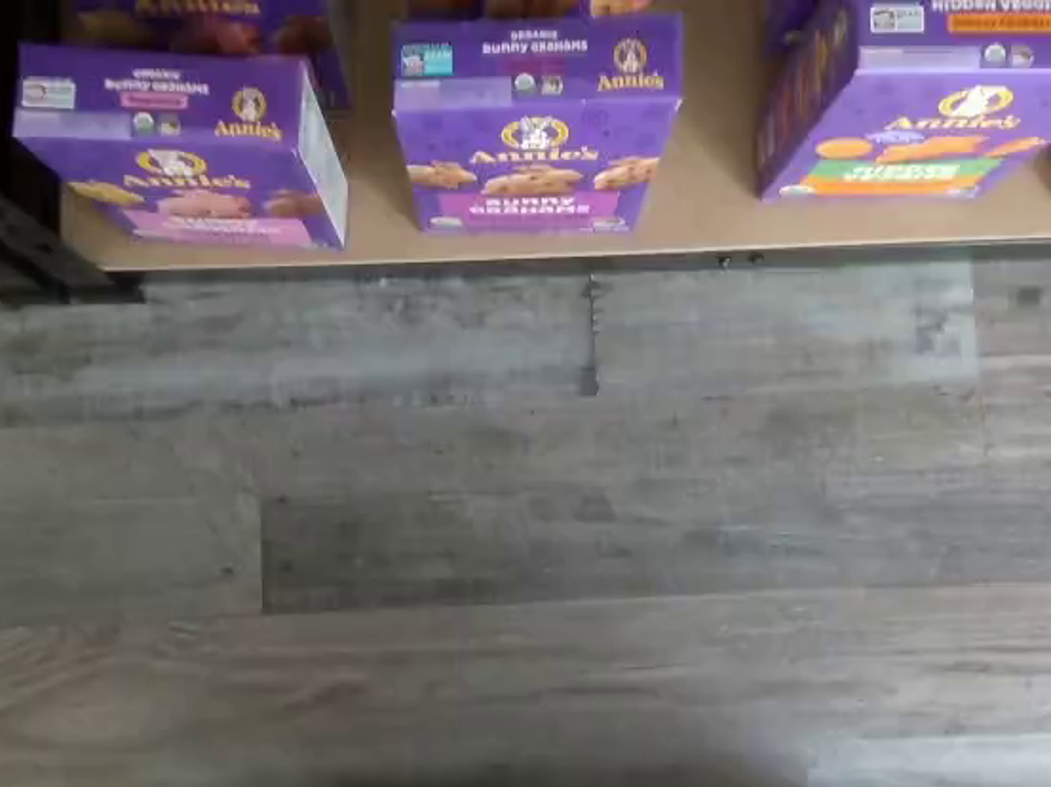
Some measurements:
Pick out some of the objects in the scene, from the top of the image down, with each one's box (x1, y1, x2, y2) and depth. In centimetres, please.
- purple cracker box: [758, 0, 1051, 200]; 57.1 cm
- purple cracker box: [393, 15, 682, 234]; 57.0 cm
- purple cracker box: [13, 46, 348, 247]; 56.0 cm

